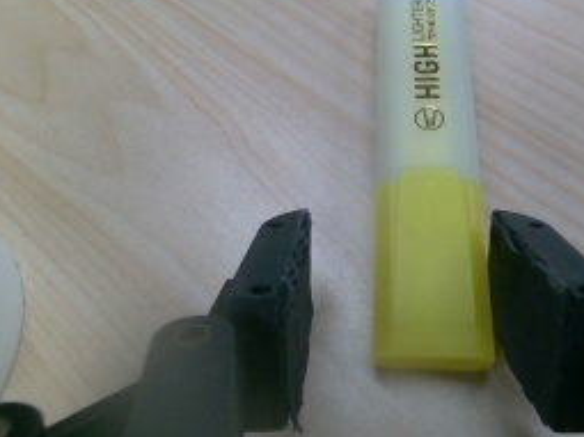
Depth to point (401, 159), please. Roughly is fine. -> I'd say 11 centimeters.
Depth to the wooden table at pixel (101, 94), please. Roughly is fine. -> I'd say 16 centimeters.
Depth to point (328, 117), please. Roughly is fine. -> I'd say 14 centimeters.
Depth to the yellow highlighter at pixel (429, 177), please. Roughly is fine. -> I'd say 11 centimeters.
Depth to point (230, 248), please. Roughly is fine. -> I'd say 12 centimeters.
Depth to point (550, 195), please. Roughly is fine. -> I'd say 12 centimeters.
